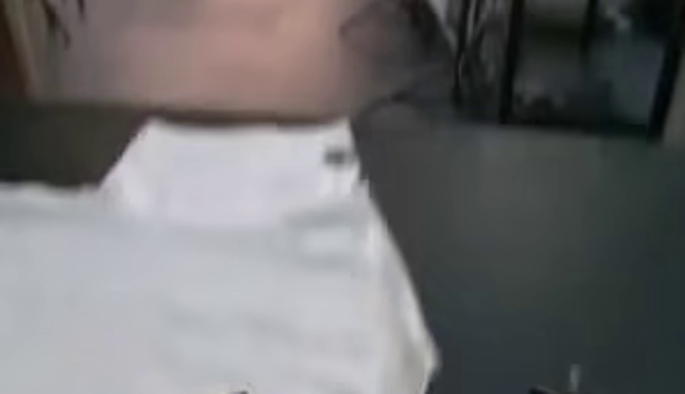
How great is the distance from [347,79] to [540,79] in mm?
773

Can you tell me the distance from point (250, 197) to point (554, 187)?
23.1 cm

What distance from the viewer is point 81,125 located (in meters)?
0.661

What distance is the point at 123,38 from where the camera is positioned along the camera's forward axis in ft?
11.313

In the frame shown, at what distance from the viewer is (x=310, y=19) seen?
376.0 centimetres

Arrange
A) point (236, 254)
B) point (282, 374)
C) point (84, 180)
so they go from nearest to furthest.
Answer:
point (282, 374) → point (236, 254) → point (84, 180)

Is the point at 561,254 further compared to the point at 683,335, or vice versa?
the point at 561,254

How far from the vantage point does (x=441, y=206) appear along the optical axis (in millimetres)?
553

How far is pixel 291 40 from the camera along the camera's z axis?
3.476m

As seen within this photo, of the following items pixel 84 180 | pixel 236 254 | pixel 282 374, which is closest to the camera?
pixel 282 374

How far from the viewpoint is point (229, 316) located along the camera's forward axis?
1.444 ft

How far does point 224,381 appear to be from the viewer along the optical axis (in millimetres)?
395

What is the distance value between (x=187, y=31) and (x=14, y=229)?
3199 mm

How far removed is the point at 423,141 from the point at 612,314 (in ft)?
0.812

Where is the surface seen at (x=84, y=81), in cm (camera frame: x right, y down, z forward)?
(-100.6, -44.7, 299.4)

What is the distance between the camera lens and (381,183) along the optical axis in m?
0.583

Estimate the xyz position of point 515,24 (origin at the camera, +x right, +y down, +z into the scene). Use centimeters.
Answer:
(51.0, -50.7, 224.6)

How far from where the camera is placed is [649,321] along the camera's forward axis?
0.441 metres

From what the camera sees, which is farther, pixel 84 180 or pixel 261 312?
pixel 84 180

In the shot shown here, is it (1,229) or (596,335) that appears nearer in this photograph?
(596,335)

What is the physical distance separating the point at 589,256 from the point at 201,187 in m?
0.280

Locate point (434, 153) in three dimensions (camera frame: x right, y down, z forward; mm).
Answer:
(76, -35, 626)

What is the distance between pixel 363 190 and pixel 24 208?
0.242 metres
